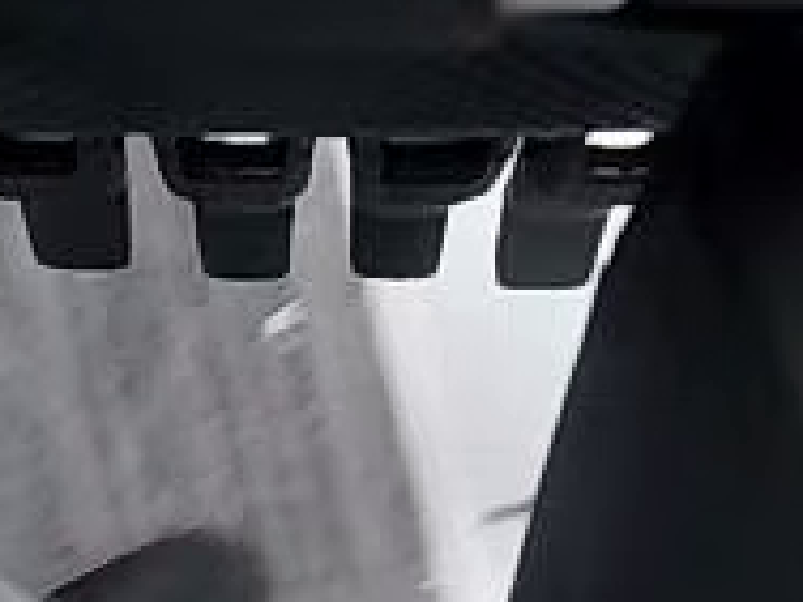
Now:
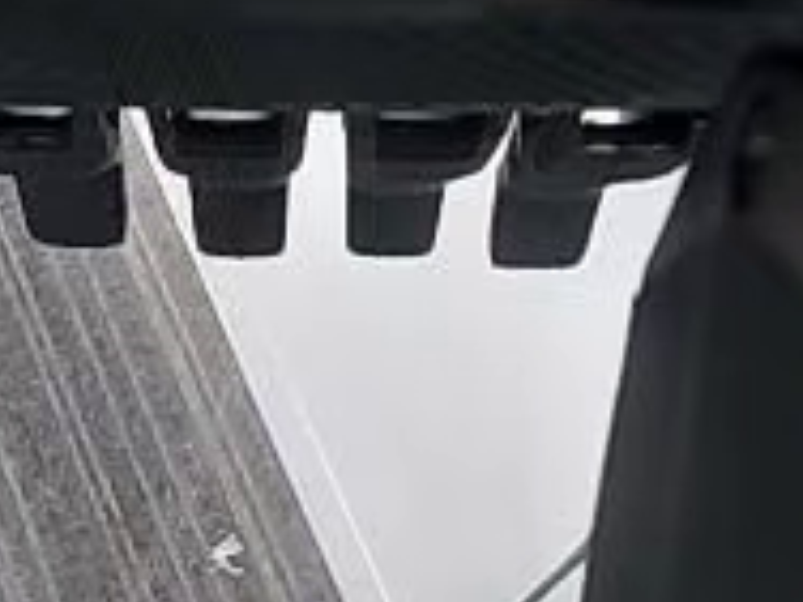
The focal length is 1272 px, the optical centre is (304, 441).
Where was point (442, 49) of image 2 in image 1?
on the gripper
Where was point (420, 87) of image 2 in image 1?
on the gripper
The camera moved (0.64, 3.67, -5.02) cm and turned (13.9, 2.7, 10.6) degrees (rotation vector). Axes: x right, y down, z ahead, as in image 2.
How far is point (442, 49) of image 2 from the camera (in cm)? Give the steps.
In image 1: it moves with the camera, so can't triangulate
Estimated depth ≈ 6.3 cm
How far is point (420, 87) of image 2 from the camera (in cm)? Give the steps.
In image 1: it moves with the camera, so can't triangulate
Estimated depth ≈ 6.8 cm
